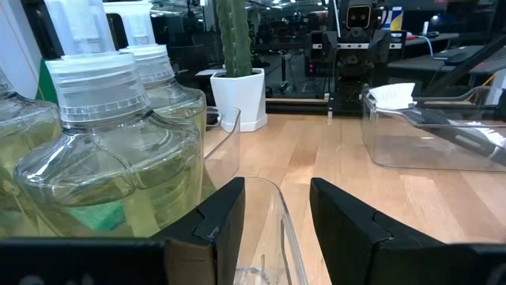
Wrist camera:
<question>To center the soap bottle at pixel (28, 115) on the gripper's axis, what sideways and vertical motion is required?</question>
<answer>left 145 millimeters; up 20 millimeters</answer>
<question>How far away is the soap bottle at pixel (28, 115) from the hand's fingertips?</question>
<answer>155 millimeters</answer>
